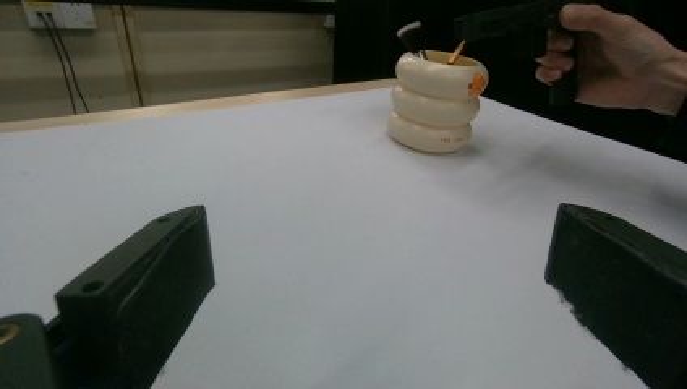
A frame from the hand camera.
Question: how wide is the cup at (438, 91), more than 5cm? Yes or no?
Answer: yes

